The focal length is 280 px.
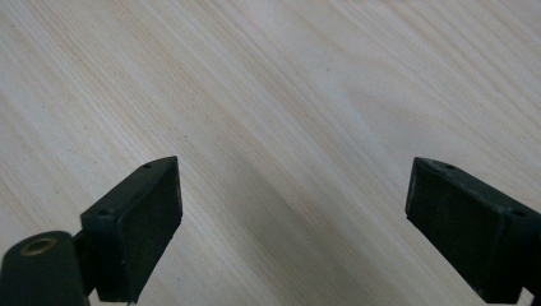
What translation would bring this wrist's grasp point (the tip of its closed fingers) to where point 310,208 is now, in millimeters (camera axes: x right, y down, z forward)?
(11, 21, 23)

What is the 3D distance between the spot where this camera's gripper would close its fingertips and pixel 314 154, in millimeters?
30

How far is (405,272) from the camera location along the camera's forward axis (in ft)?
0.431

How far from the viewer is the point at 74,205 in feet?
0.447

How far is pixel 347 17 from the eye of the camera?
148mm

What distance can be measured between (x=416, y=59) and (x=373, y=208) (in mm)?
82

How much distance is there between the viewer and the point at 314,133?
0.460 ft

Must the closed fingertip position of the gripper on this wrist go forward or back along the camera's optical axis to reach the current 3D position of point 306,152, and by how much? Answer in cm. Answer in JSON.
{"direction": "forward", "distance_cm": 2.7}

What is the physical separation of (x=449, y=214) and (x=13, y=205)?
187 millimetres

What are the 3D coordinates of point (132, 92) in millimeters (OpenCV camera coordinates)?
(-72, -31, 144)

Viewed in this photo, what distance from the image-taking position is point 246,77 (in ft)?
0.473

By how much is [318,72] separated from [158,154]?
9.2 centimetres

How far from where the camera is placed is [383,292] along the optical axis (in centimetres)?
13.0

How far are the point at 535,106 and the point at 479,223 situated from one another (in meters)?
0.122

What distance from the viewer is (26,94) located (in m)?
0.144

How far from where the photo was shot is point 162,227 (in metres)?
0.084

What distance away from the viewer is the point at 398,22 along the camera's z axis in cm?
14.8

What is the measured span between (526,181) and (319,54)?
12.1cm

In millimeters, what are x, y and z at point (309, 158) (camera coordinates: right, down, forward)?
(20, 3, 139)

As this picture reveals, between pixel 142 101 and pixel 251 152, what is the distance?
2.48 inches

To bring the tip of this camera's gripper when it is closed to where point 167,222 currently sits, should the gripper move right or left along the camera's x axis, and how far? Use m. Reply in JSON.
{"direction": "left", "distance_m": 0.041}

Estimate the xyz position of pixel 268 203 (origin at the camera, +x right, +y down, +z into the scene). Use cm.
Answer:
(-0.1, 2.5, 13.6)
